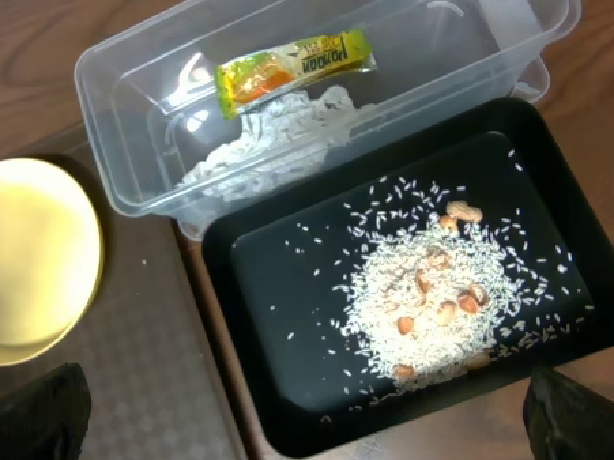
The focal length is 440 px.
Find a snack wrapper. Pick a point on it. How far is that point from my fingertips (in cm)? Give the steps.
Where the fingertips would meet: pixel (300, 405), depth ≈ 9.5 cm
Snack wrapper: pixel (260, 75), depth ≈ 36.6 cm
Forward = object depth − fingertip depth = 36.6 − 9.5 = 27.1 cm
Right of the fingertips ≈ -3.3 cm
Down from the fingertips ≈ -17.4 cm
Straight-line distance = √(forward² + right² + down²) = √(27.1² + (-3.3)² + (-17.4)²) = 32.4 cm
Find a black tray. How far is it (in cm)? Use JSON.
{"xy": [488, 151], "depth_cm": 35.7}
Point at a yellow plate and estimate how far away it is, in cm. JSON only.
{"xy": [10, 263], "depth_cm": 41.2}
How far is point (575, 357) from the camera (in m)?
0.312
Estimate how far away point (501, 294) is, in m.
0.337
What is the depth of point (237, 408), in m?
0.360
